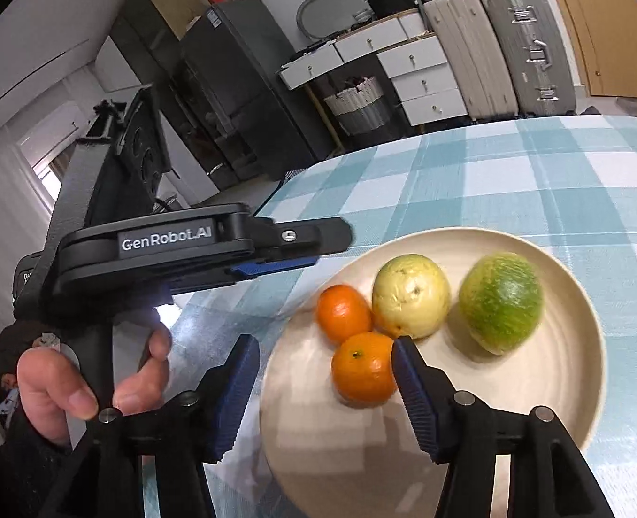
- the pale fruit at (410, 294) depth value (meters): 0.146
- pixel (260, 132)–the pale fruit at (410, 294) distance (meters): 2.070
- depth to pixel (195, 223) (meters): 0.094
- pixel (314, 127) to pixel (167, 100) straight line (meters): 1.501
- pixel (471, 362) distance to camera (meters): 0.137
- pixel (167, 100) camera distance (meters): 2.115
